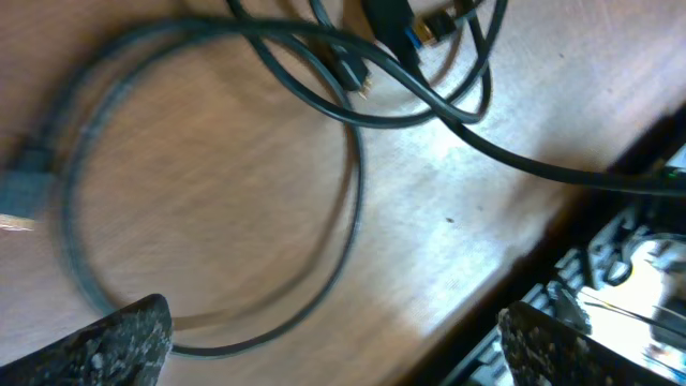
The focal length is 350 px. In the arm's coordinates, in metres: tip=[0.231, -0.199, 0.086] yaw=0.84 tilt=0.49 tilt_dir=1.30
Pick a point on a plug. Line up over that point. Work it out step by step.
Plug: at (27, 180)
Spot straight below the gripper: (259, 215)
Offset right in the image: about -0.091 m
Offset up in the image: about 0.026 m
Image right, in the arm's axes = (cos(yaw), sin(yaw)) = (cos(0.84), sin(0.84)) = (0.667, 0.745)
Image up, in the arm's axes = (-sin(yaw), cos(yaw)) = (-0.745, 0.667)
Move = offset right * image right + offset up * image up = -0.091 * (0.667, 0.745) + 0.026 * (-0.745, 0.667) = (-0.080, -0.050) m
Target = tip + move = (0.231, -0.199) + (-0.080, -0.050) = (0.151, -0.249) m
Distance to move = sqrt((-0.080)^2 + (-0.050)^2) = 0.094 m
Lined up before moving (within 0.02 m)? 0.094 >= 0.02, so no
